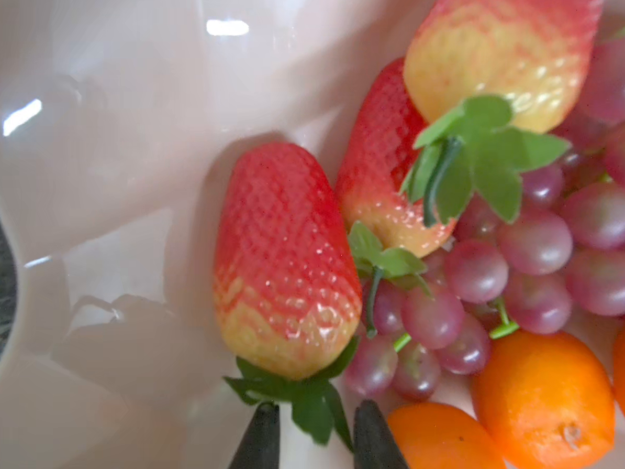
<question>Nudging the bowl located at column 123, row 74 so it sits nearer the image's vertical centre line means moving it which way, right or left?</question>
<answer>Right</answer>
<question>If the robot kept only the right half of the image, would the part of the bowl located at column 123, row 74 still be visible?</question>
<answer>No</answer>
